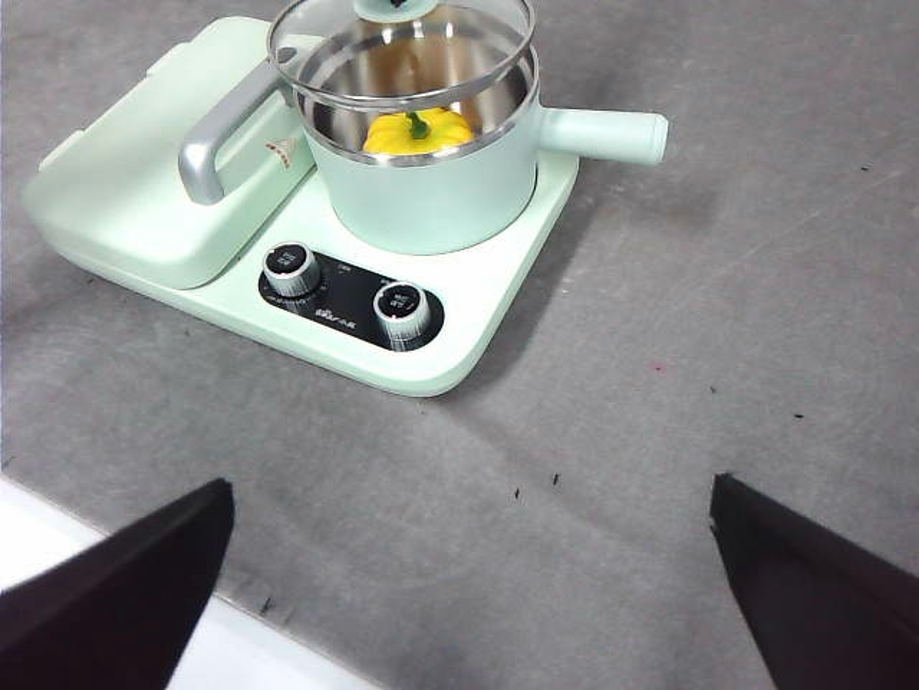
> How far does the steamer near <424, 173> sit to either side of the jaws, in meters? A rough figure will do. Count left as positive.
+0.03
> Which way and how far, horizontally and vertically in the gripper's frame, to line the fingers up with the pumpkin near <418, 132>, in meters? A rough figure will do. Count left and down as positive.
(+0.03, -0.05)
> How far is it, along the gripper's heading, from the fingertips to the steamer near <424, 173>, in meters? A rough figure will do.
0.29
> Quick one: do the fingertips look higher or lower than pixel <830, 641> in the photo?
higher
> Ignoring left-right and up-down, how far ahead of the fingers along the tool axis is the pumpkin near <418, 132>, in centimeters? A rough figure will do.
32
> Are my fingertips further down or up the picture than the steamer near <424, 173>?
down
